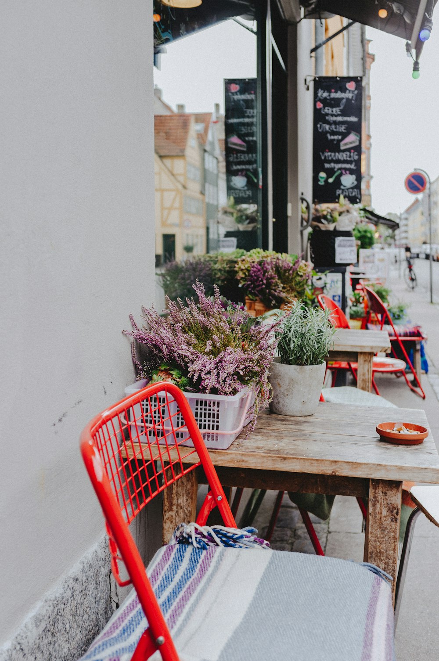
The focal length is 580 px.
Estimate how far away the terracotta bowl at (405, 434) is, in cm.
194.1
